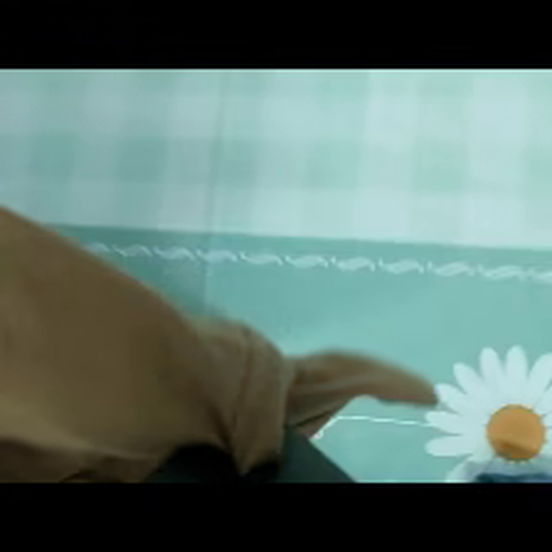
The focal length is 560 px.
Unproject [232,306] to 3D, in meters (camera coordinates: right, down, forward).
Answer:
(-0.005, 0.000, 0.447)

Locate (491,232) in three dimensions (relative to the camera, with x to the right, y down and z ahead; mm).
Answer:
(187, -55, 419)

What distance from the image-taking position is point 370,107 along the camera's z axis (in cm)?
44.7

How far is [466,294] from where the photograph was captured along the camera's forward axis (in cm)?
41.6

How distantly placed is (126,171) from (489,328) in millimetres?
313

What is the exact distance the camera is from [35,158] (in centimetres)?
49.2

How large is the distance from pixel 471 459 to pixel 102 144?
1.264 feet

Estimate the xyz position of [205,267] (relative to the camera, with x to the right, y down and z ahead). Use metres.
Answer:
(-0.027, -0.032, 0.455)

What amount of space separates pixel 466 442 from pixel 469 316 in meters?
0.090

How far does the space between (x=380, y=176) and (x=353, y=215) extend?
1.47 inches

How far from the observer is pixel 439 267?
42.2 cm

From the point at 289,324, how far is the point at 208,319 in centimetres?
6.5

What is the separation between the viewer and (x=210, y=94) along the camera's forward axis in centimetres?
47.3

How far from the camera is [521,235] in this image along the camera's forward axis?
16.35 inches

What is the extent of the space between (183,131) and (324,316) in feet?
0.639

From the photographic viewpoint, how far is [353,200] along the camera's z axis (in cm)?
44.0

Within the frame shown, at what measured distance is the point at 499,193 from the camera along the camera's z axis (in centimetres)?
42.2

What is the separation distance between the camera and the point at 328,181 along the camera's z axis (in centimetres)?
44.6
